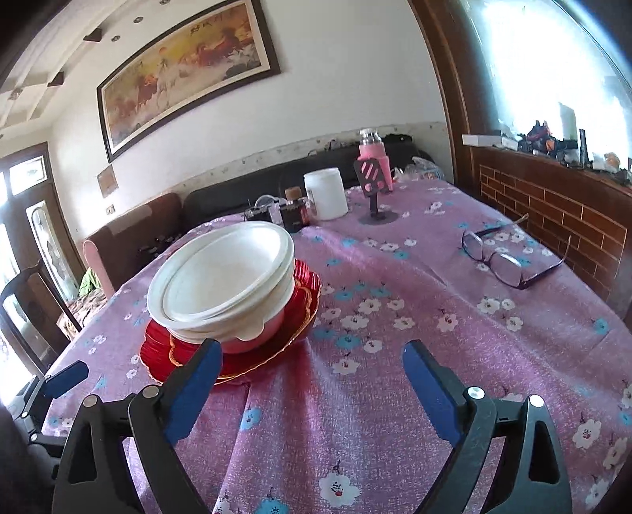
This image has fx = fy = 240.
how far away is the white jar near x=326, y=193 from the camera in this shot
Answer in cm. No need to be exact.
~51 cm
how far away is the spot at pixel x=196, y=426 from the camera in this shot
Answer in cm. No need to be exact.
~16 cm
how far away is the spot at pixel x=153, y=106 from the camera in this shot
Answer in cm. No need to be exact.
~143 cm
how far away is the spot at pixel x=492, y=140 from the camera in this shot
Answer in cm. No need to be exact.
~85 cm
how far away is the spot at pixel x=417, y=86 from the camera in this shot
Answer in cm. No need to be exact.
~132 cm
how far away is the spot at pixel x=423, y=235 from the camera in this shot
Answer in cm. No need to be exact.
~36 cm
